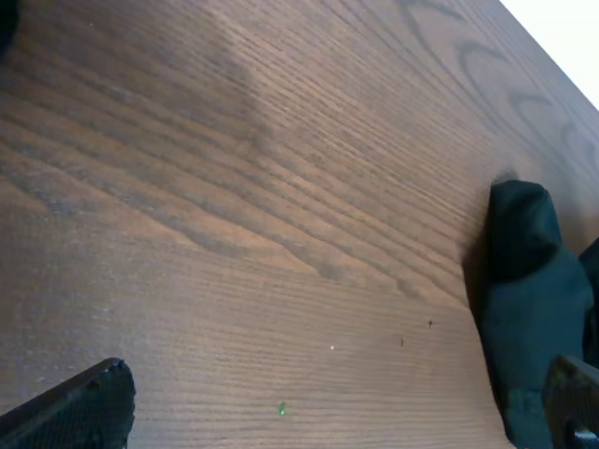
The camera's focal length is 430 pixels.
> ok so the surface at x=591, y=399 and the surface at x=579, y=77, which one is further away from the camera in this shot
The surface at x=579, y=77.
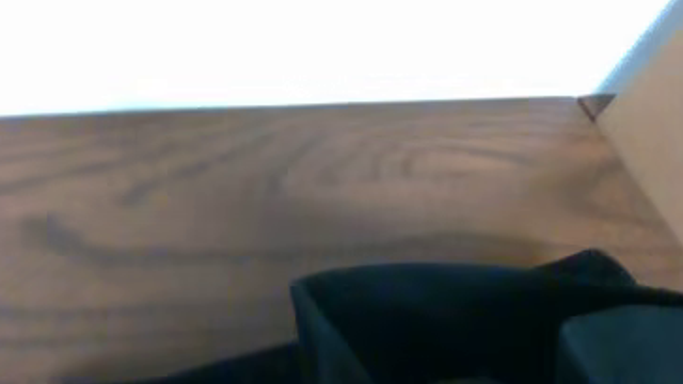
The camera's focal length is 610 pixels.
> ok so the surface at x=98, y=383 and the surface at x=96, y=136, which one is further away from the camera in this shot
The surface at x=96, y=136.
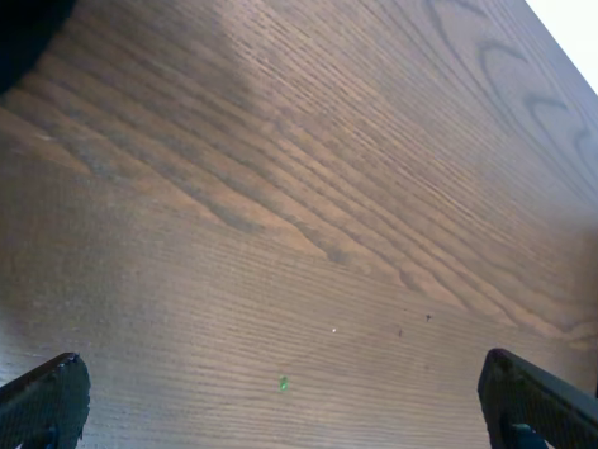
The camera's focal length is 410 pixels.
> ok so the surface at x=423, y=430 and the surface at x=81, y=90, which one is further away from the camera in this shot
The surface at x=423, y=430.
